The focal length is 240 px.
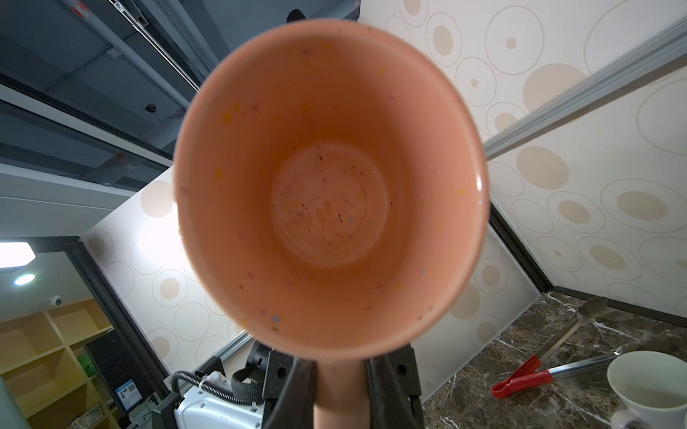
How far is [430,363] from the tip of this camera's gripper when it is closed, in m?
0.763

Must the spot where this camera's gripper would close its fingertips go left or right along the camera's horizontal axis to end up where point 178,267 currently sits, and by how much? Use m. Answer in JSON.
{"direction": "left", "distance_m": 0.484}

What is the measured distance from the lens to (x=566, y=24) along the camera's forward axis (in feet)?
1.115

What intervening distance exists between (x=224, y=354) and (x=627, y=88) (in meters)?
0.961

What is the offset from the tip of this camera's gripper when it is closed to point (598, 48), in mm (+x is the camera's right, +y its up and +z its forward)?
(349, 259, 232)

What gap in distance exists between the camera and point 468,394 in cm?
57.1

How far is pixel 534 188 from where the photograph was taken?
1.844 feet

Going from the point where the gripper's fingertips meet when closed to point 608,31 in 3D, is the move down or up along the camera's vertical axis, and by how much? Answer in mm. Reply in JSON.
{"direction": "up", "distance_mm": 269}

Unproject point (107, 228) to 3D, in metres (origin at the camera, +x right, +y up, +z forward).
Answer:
(-0.699, -0.045, 0.711)

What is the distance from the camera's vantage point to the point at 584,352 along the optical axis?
481 mm

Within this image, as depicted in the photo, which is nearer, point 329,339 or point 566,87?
point 329,339

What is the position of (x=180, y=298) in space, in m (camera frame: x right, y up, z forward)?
(-0.474, -0.237, 0.700)

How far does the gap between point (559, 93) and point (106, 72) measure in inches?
127.88

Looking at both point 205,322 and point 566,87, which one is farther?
point 205,322

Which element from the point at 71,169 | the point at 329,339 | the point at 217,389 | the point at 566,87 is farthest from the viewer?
the point at 71,169

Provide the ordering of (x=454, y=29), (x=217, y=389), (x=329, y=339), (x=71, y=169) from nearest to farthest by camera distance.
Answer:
(x=329, y=339)
(x=217, y=389)
(x=454, y=29)
(x=71, y=169)

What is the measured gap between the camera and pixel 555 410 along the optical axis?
0.434 meters

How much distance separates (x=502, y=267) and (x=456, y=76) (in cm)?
54.0

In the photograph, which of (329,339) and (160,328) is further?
(160,328)

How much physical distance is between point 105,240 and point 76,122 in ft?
4.689

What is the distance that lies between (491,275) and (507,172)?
0.309 meters

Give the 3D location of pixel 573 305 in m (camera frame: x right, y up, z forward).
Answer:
(0.561, -0.213, 0.584)

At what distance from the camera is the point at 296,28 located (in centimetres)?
6.6

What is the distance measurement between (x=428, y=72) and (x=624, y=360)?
0.520 metres

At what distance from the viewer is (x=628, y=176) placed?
391mm

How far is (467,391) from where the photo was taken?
0.581m

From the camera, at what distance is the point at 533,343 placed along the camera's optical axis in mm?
571
